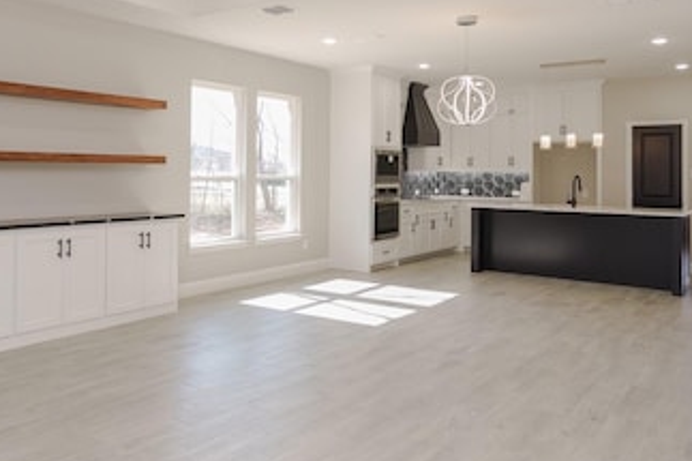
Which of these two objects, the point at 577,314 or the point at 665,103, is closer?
the point at 577,314

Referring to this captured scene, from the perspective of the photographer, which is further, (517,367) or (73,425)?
(517,367)

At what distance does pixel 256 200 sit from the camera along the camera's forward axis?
742 cm

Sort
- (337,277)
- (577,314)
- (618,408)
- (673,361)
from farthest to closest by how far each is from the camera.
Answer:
1. (337,277)
2. (577,314)
3. (673,361)
4. (618,408)

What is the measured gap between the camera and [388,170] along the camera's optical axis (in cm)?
898

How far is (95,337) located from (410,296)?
3.28 metres

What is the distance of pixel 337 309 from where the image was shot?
629cm

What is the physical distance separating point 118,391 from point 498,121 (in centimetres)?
814

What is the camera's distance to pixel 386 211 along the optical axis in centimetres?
884

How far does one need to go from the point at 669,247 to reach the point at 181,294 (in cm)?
523

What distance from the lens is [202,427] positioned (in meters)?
3.40

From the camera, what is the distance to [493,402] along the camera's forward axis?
3974mm

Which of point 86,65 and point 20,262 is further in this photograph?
point 86,65

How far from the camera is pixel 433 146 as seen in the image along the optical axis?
1084 cm

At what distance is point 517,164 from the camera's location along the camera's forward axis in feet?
34.4

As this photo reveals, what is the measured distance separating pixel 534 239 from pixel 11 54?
6312 millimetres

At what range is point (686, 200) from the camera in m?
9.40

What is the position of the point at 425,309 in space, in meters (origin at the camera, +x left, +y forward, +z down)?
(-0.71, 6.37, 0.72)

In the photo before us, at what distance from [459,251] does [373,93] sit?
3.61m

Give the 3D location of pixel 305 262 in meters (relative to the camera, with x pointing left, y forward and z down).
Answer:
(0.54, 8.32, 0.38)

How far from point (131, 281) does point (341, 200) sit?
374 centimetres

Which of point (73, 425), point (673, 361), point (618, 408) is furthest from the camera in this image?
point (673, 361)

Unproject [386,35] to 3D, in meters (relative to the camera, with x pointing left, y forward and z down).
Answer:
(-0.40, 6.44, -1.95)
